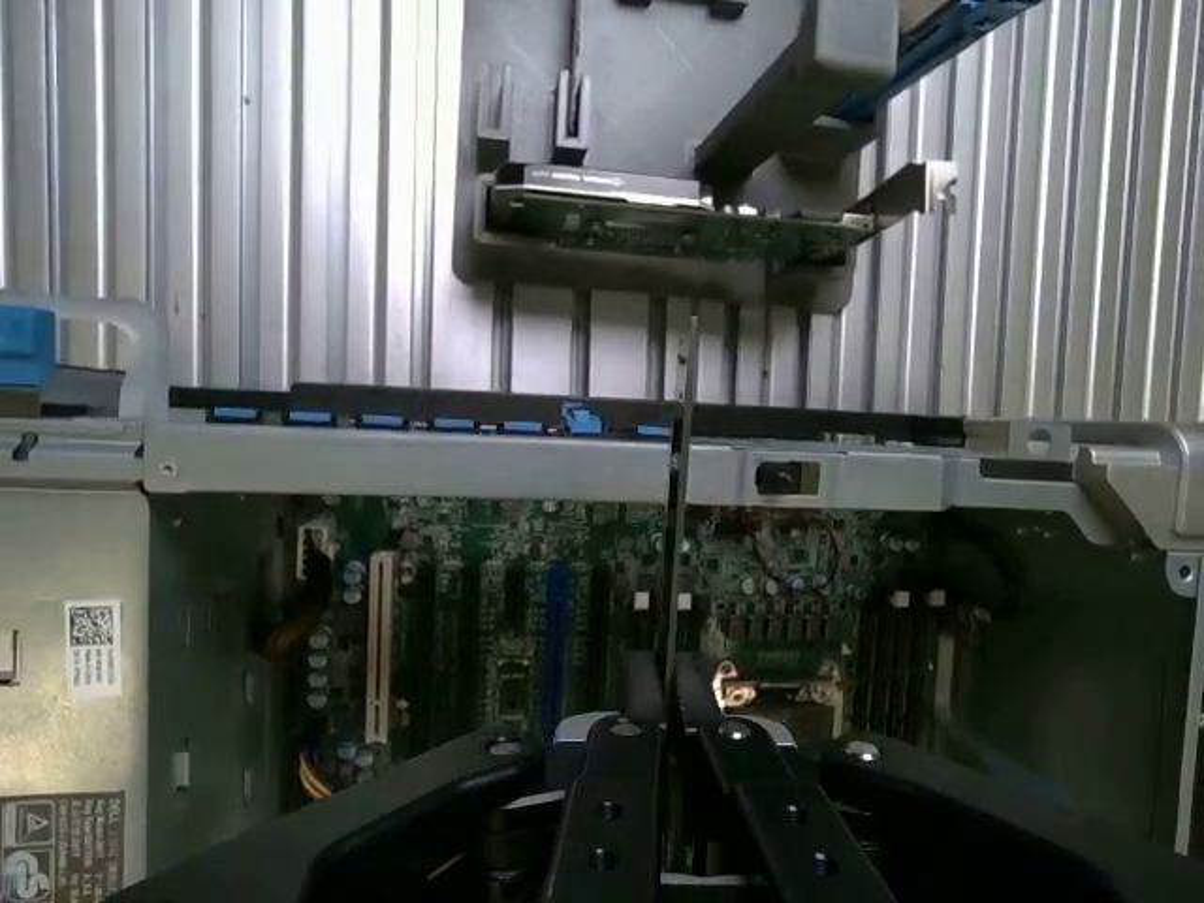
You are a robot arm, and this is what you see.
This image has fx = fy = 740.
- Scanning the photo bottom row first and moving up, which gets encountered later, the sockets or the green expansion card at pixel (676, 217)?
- the green expansion card
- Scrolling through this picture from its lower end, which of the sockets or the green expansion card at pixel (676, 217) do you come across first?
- the sockets
